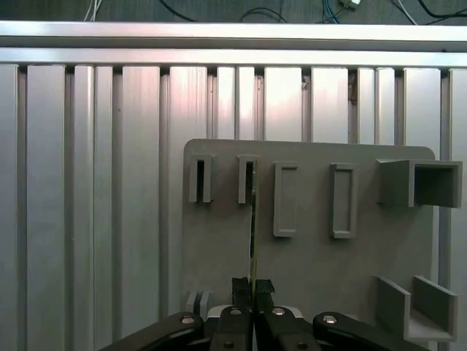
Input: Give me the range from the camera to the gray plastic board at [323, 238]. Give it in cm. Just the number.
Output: 23.5
